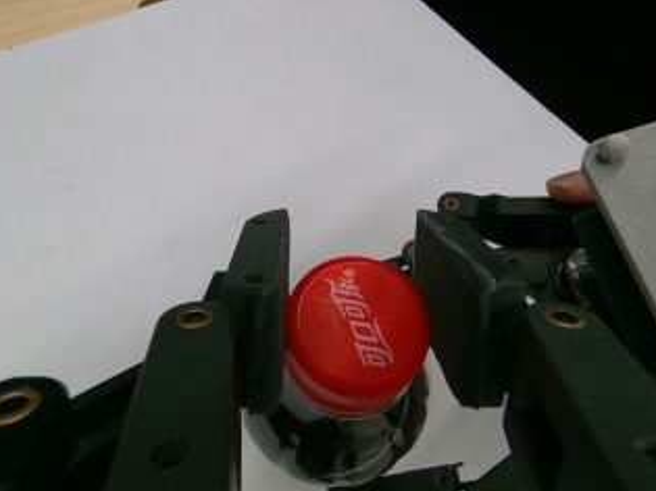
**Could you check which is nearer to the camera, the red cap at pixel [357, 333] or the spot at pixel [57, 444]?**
spot at pixel [57, 444]

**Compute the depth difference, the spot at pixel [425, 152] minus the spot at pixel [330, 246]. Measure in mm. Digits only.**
65

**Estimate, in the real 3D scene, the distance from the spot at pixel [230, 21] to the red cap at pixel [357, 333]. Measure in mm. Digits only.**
403

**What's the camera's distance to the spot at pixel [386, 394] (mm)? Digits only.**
89

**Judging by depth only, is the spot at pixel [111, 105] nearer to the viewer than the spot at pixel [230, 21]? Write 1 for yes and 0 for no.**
1

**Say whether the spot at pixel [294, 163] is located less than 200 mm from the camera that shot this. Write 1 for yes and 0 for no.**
0

